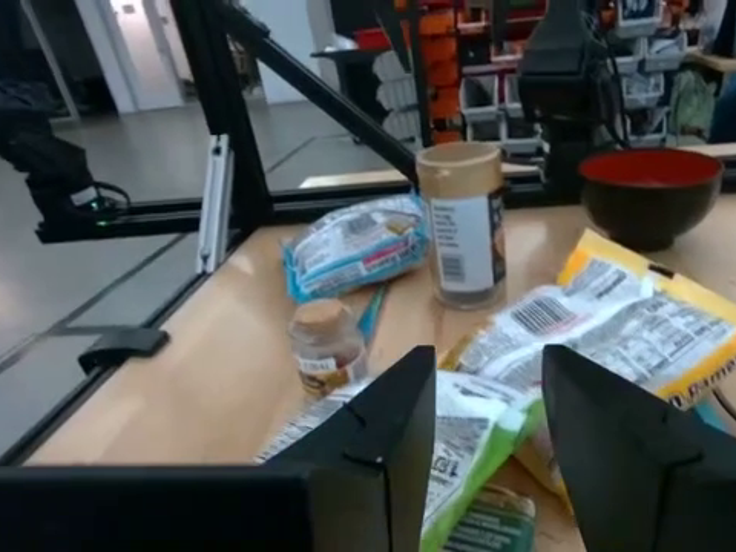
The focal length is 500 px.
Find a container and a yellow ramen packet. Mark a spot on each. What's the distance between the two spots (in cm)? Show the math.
Container: at (459, 167), depth ≈ 32.2 cm
Yellow ramen packet: at (637, 316), depth ≈ 25.7 cm
Difference across the image ≈ 12.8 cm
Depth difference = 32.2 - 25.7 = 6.5 cm
Straight-line distance = sqrt(difference across the image^2 + depth difference^2) = sqrt(12.8^2 + 6.5^2) = 14.4 cm
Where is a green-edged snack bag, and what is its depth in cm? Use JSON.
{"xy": [479, 423], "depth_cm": 16.6}
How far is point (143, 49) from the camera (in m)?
4.738
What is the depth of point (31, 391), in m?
1.770
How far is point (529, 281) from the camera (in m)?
0.401
